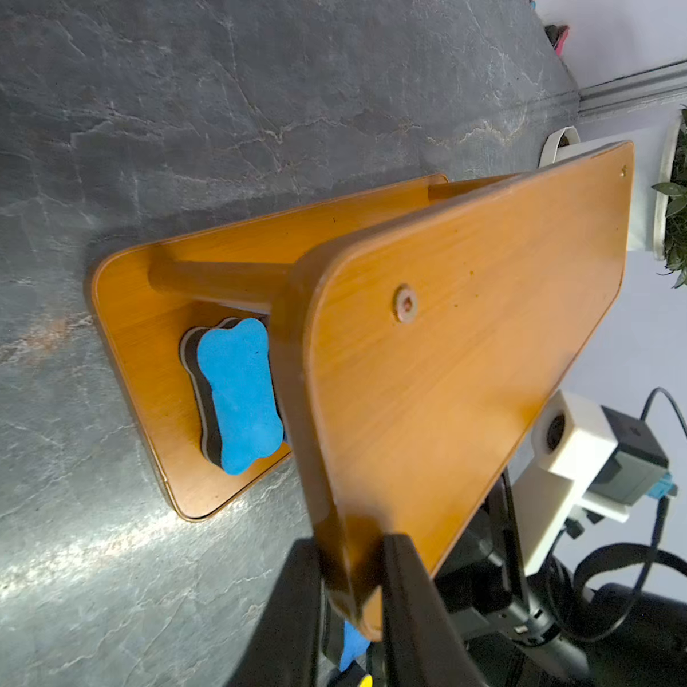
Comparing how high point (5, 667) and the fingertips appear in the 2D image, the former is lower.
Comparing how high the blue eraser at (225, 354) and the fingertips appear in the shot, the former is higher.
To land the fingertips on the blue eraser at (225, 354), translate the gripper 0.054 m to the left, 0.002 m up and 0.094 m forward.
